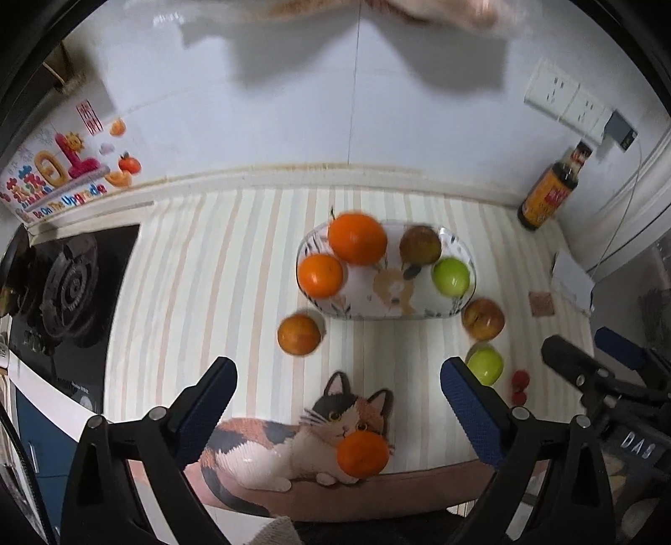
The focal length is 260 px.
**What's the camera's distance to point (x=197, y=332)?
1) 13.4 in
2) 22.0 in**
1

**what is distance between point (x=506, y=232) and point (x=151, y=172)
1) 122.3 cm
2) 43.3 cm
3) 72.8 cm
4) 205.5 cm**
3

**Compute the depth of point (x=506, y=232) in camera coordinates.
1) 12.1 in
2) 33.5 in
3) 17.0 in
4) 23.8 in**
3

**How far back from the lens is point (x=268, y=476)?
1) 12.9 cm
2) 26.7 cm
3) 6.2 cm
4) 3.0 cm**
2

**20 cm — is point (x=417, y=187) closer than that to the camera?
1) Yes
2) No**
2

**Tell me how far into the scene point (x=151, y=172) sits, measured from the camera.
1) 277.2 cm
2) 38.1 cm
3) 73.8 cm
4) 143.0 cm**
2

